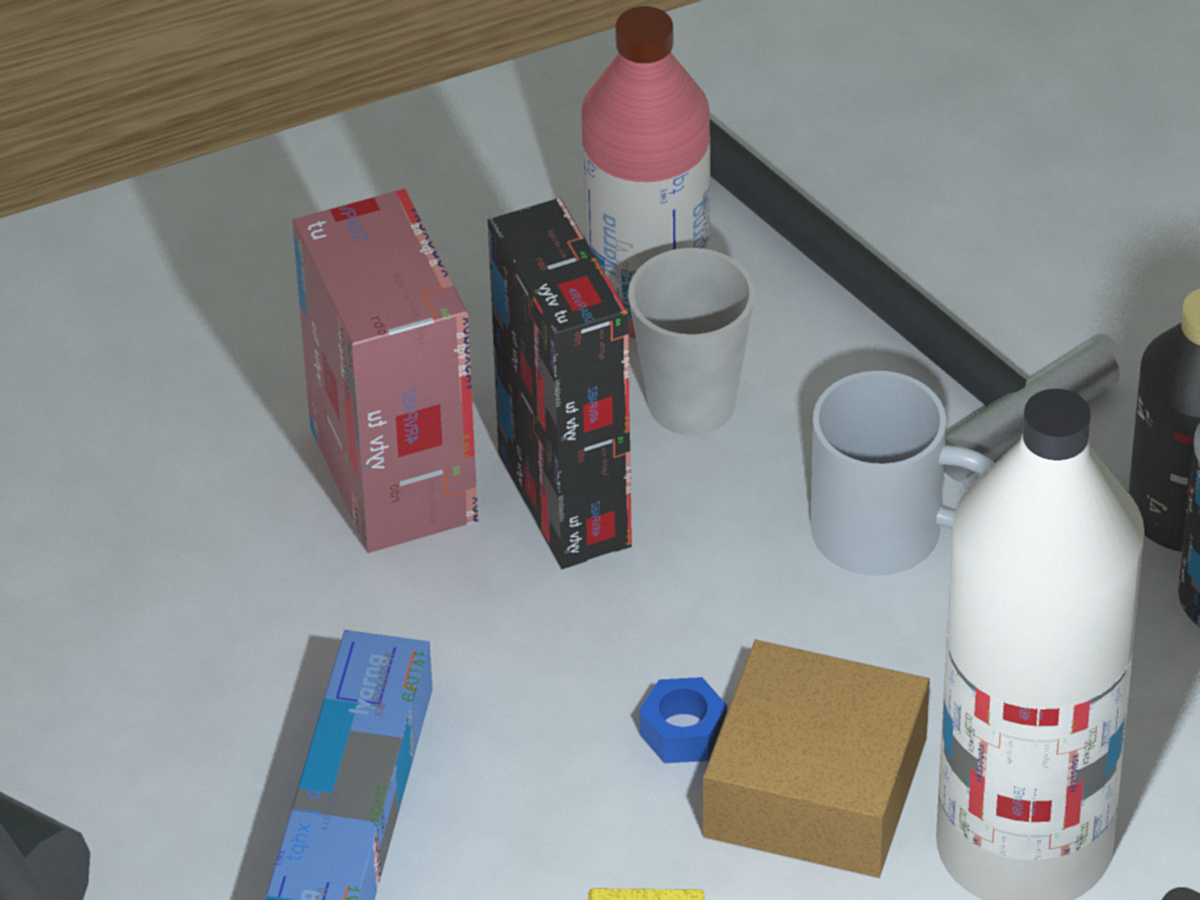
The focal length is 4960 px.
The box at pixel column 561, row 382 is how far from the camera (m)? A rough figure will do. Answer: 2.5 metres
what's the real distance the bottle at pixel column 644, row 153 to the mug at pixel column 881, row 472
(Unit: m) A rough figure will do. Answer: 0.2 metres
How far is the bottle at pixel column 644, row 153 from me, looking through this camera (m)? A rough figure will do. Answer: 2.6 metres
How far is the mug at pixel column 881, row 472 from me, looking through this camera (m)? A rough figure will do. Answer: 2.5 metres
What's the distance to the point at column 741, row 495 from the camera position (m)? A rough figure will do. Answer: 2.6 metres
Less than 6 metres between the lens and the point at column 668, row 109? Write 1 for yes and 0 for no. Answer: 1
What depth would a depth sensor at the camera report for the point at column 938, row 326 (m)? A rough figure will do. Answer: 2.7 metres
What distance separates the point at column 569, row 880 from the camera (m)? A rough figure will do. Answer: 2.4 metres
